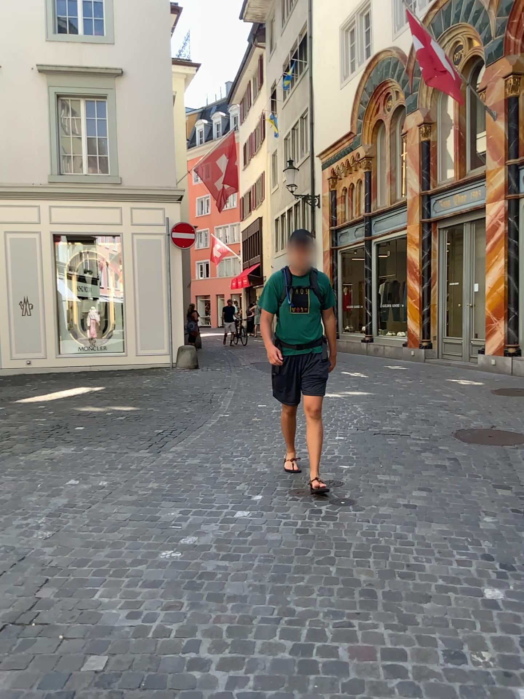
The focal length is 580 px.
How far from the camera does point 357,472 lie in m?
4.51

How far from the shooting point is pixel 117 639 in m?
2.35

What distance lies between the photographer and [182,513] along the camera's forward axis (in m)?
3.75

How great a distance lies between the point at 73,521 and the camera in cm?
367

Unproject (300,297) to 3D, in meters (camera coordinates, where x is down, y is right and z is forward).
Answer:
(-0.36, 0.27, 4.24)

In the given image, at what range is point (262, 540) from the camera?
3.26m

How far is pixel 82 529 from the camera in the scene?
3525mm

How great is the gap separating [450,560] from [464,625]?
63cm

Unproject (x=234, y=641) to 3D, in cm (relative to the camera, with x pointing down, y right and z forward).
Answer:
(116, -11, 229)

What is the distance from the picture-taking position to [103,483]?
4.43 meters

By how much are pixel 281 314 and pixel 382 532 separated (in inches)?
66.7

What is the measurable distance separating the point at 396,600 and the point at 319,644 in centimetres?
49

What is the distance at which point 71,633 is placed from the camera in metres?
2.41

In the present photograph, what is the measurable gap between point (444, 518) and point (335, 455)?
147cm

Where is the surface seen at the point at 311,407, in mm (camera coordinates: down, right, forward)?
(433, 350, 4238)

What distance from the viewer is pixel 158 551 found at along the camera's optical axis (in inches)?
124
